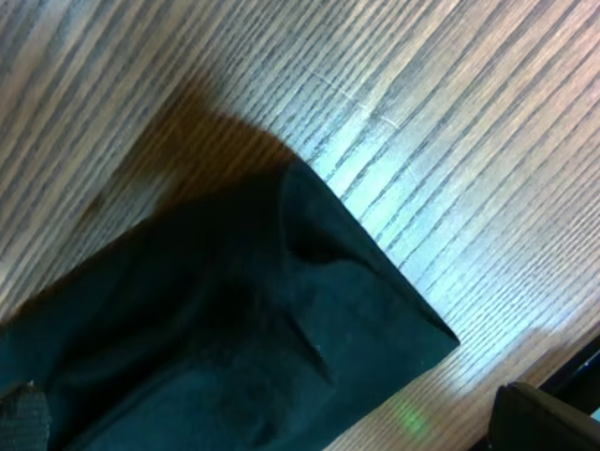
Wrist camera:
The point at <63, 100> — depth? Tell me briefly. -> It's roughly 12.9 cm from the lens.
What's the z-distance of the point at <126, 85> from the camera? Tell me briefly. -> 13.3 cm or so.
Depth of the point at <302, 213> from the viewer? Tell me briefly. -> Approximately 16.5 cm.
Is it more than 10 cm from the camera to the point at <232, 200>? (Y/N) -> Y.
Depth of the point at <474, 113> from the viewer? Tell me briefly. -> About 17.5 cm.
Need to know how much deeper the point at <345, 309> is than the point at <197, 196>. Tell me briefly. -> I'd say 2.9 cm.
